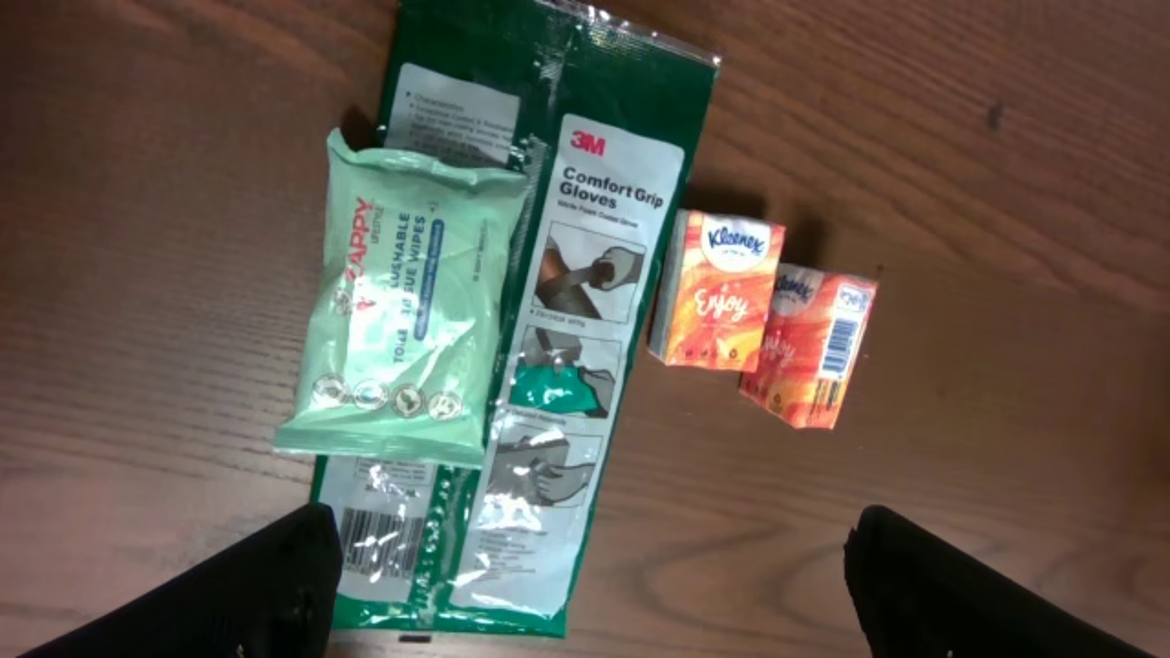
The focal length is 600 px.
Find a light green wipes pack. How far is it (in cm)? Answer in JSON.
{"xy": [421, 220], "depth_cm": 22.6}
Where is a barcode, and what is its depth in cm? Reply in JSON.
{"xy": [379, 536], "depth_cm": 27.2}
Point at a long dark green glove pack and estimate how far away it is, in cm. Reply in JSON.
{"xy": [538, 90], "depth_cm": 24.9}
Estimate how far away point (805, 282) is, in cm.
28.0
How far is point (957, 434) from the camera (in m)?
0.381
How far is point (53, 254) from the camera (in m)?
0.225
